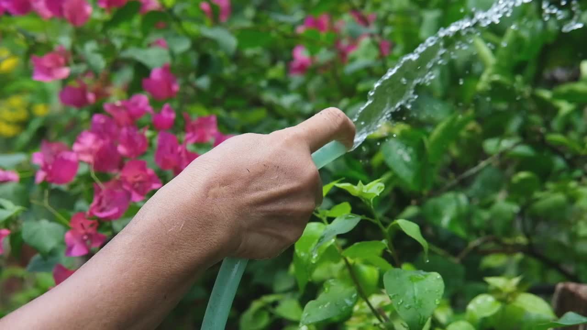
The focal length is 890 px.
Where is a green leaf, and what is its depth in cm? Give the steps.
Pixel: (408, 159)
Endpoints: (398, 135), (421, 190)
Size in the image = sqrt((421 - 398)^2 + (190 - 135)^2) = 60 px
True size: about 5.8 cm
Distance = focal length * true size / size in the image = 890 * 5.8 / 60 = 86.0 cm
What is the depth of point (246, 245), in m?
0.60
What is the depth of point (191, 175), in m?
0.59
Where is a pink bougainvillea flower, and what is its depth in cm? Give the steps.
Pixel: (97, 151)
Endpoints: (77, 138), (119, 167)
Size in the image = sqrt((119 - 77)^2 + (167 - 138)^2) = 51 px
True size: about 4.8 cm
Distance = focal length * true size / size in the image = 890 * 4.8 / 51 = 83.8 cm
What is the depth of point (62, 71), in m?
1.00
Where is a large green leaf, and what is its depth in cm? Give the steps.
Pixel: (330, 303)
Endpoints: (300, 321), (354, 288)
Size in the image = sqrt((354 - 300)^2 + (321 - 288)^2) = 63 px
True size: about 4.9 cm
Distance = focal length * true size / size in the image = 890 * 4.9 / 63 = 69.2 cm
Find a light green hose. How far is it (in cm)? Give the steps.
Pixel: (238, 266)
Endpoints: (201, 327), (335, 141)
Size in the image = sqrt((335 - 201)^2 + (327 - 141)^2) = 229 px
True size: about 16.1 cm
Distance = focal length * true size / size in the image = 890 * 16.1 / 229 = 62.6 cm
